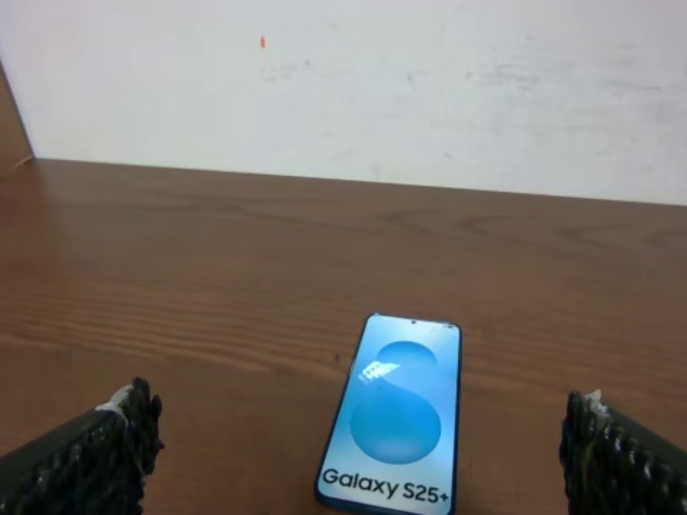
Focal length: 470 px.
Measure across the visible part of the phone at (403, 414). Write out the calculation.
Physical span ≈ 7.4 cm
Endpoints: (338, 411), (457, 417)
Span in the image = sqrt((457 - 338)^2 + (417 - 411)^2) = 119 px
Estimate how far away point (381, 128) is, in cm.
58.3
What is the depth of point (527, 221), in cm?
54.1
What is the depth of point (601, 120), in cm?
54.9
